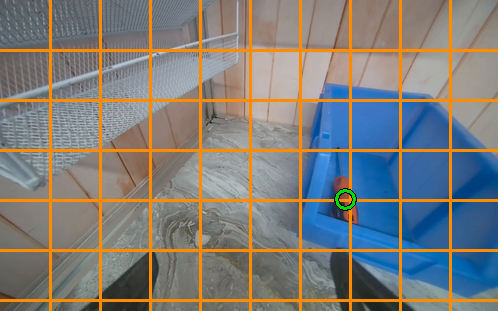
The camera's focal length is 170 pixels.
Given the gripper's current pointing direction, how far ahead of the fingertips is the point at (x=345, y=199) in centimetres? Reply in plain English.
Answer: Roughly 11.4 cm ahead of the tips.
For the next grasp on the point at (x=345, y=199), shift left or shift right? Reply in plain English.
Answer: Right!
